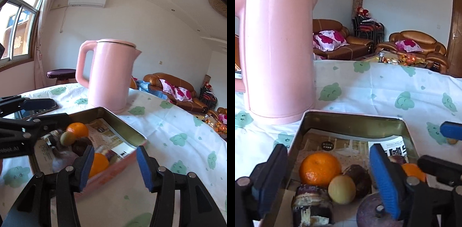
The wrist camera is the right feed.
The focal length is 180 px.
If I'm looking through this camera, how far away is the tin tray at (352,117), in cm? Leave out the unit.
Answer:
25.1
Distance of the spot at pixel (345,68) from the lens, in cm? Leave out the unit.
Answer:
41.8
Checking: how far is the spot at pixel (364,14) from my camera right now, in cm? Leave out the unit.
Answer:
377.9
Estimate how far from the lens the spot at pixel (249,102) is. Measure in cm. Leave out the unit.
Answer:
27.2
Determine whether the spot at pixel (321,194) or the spot at pixel (328,47) is closer to the camera.
Answer:
spot at pixel (321,194)
how far the spot at pixel (321,194) from the tin tray at (352,117)
Measure in cm. Leave out the unit.
Answer:
13.0
